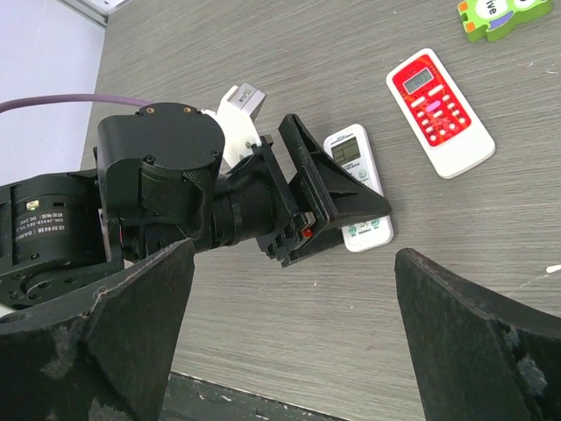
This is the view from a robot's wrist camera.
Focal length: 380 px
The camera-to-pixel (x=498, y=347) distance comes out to 0.071m.
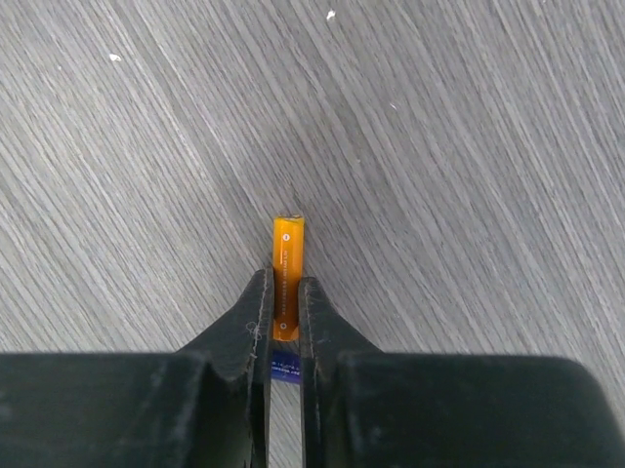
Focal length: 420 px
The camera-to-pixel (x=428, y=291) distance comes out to 0.158m.
